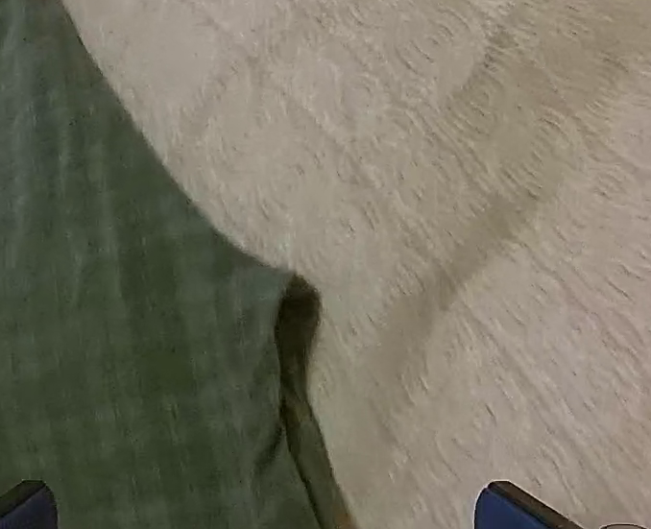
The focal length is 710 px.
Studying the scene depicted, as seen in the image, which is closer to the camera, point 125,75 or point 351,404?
point 351,404

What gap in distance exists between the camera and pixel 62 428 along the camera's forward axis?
23.3 cm

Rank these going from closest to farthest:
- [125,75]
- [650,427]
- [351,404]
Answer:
[650,427]
[351,404]
[125,75]

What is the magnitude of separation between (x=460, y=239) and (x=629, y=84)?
3.21 inches

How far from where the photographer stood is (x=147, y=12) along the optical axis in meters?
0.301

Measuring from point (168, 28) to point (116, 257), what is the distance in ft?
0.357

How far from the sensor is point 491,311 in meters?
0.211

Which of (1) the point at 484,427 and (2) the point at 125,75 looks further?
(2) the point at 125,75

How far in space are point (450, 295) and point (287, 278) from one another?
0.171ft

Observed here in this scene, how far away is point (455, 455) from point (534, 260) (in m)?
0.063

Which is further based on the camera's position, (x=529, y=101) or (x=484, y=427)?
(x=529, y=101)

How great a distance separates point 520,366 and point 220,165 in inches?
5.03

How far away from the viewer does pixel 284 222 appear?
0.242m

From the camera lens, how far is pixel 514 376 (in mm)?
200

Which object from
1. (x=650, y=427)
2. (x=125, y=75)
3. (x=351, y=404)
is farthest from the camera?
(x=125, y=75)

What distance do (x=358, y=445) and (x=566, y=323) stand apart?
72mm

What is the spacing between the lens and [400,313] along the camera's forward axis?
0.220 m

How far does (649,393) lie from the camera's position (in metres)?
0.182

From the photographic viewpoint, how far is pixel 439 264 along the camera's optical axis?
22.2cm

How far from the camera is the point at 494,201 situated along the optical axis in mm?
224

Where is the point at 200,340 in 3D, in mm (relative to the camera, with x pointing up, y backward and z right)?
(-24, -229, -40)

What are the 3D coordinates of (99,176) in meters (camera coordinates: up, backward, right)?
(0.035, -0.266, -0.086)

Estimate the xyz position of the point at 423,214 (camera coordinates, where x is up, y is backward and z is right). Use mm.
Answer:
(16, -229, 32)
